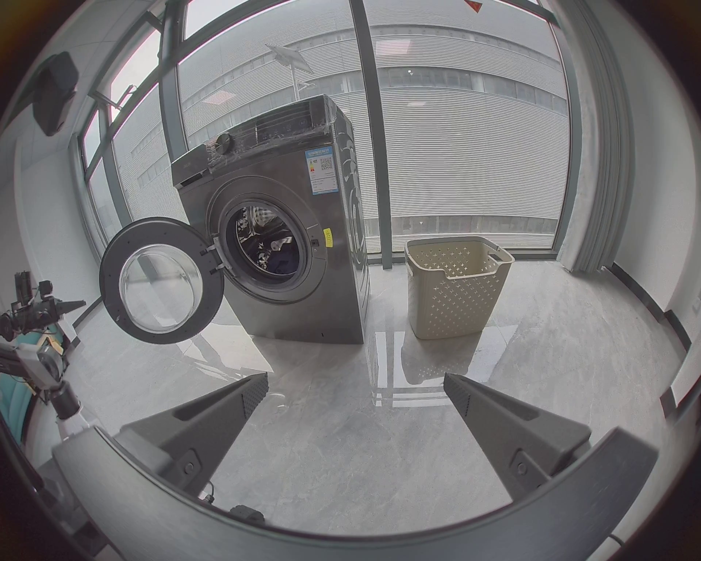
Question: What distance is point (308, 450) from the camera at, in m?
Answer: 0.442 metres.

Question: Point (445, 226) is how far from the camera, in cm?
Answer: 117.5 centimetres.

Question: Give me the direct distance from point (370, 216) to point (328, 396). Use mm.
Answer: 1010 millimetres.

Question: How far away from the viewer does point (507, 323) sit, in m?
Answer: 0.717 metres.

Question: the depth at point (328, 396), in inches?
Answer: 23.6 inches.

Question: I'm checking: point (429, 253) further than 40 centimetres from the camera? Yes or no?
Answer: Yes.

